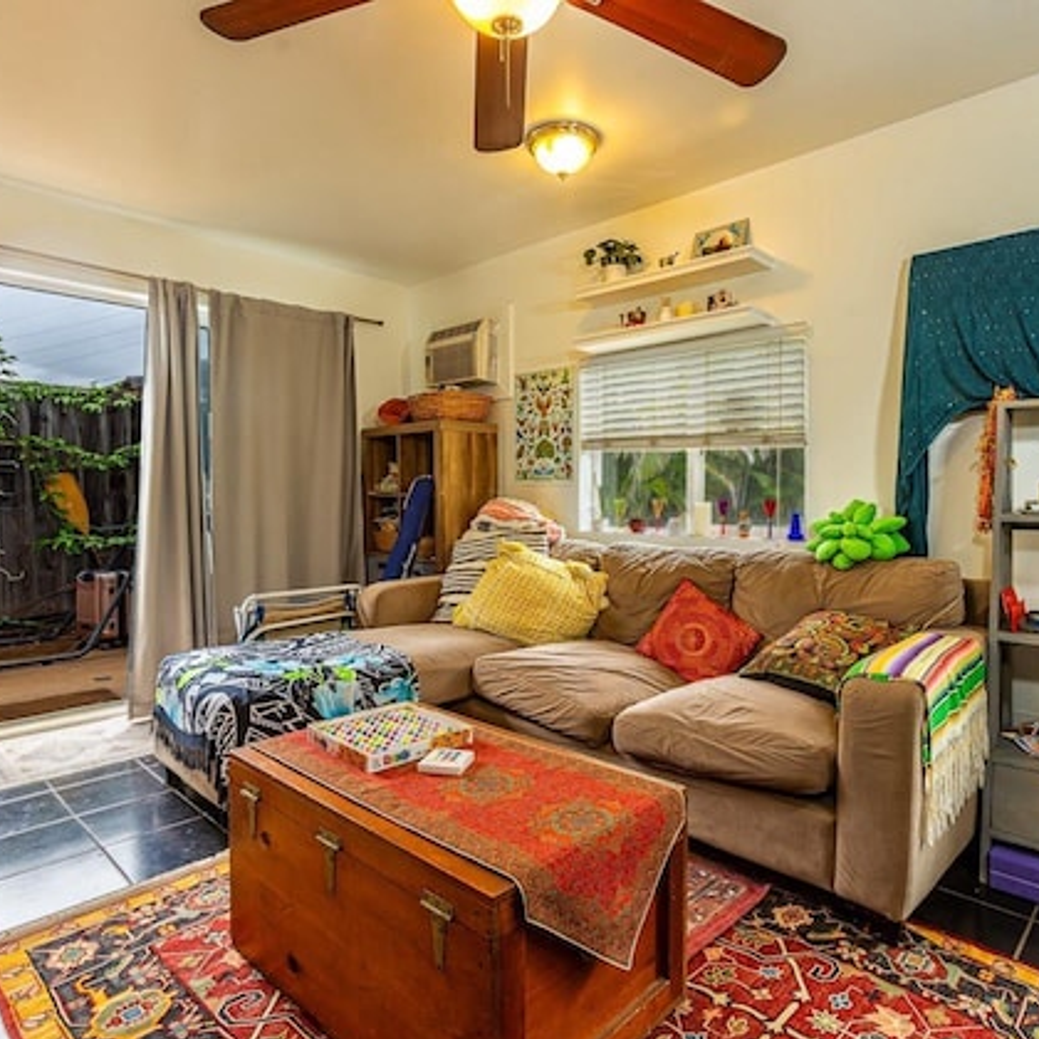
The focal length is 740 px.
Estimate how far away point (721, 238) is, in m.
3.08
